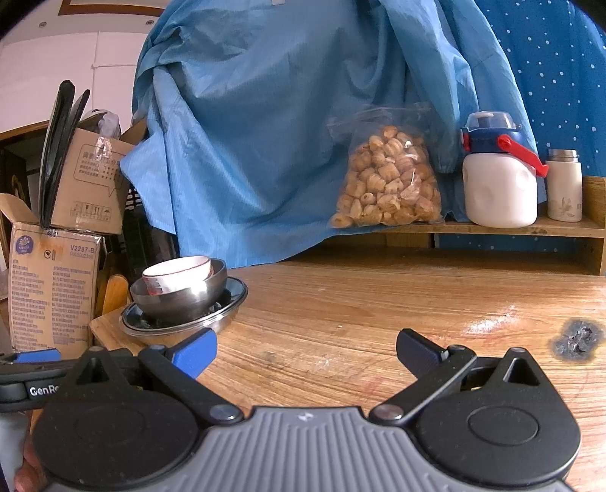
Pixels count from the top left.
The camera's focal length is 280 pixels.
Operator: Which one is deeper in the image, the spot at pixel 318,344 or the spot at pixel 137,83?
Robot: the spot at pixel 137,83
Operator: From the camera's point of view, which is nearer: the spot at pixel 167,187 or the spot at pixel 352,240?
Robot: the spot at pixel 167,187
Operator: Compute the depth of the spot at pixel 138,153 in camera coordinates. [inches]
Robot: 16.7 in
Operator: Measure the straight-line distance from the spot at pixel 137,83 to the spot at pixel 167,187. [inches]
Robot: 13.5 in
Operator: Quick check: how far is the spot at pixel 355,288 from the spot at pixel 474,109 (inches)?
Robot: 13.0 in
Operator: At what distance from the camera does the spot at pixel 474,109 appear (inches)?
Robot: 12.7 in
Operator: From the camera, how far is the spot at pixel 355,288 (inches)?
Robot: 14.5 in
